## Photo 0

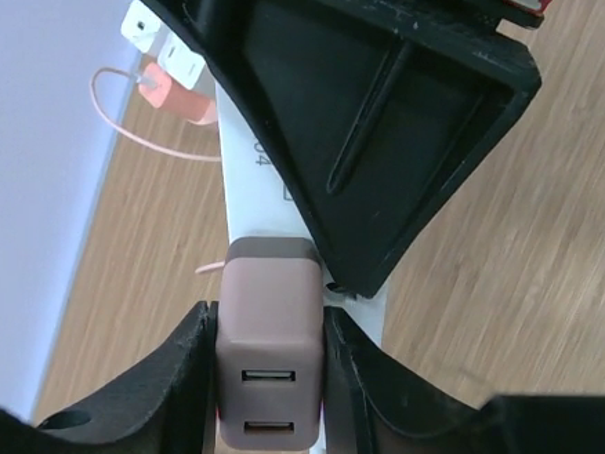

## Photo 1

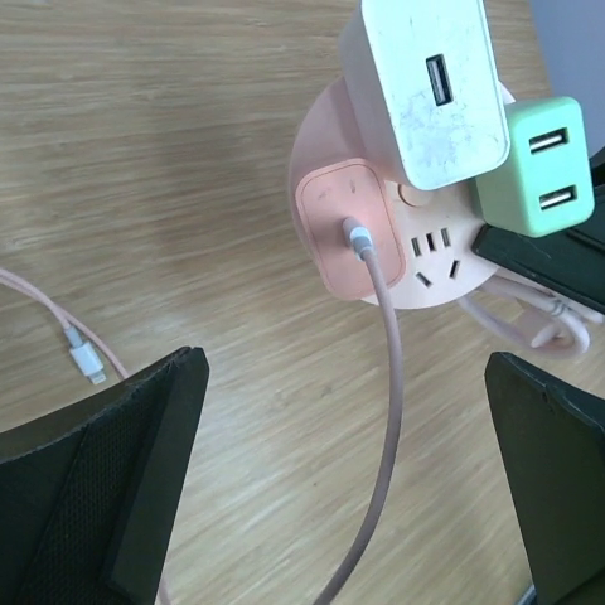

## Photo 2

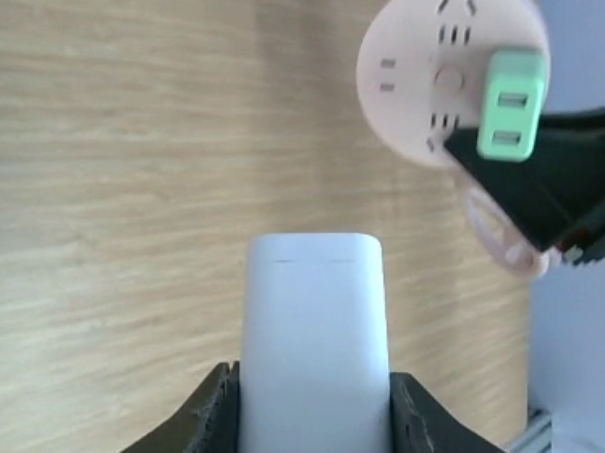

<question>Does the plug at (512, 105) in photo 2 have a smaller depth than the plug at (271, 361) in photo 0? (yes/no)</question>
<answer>no</answer>
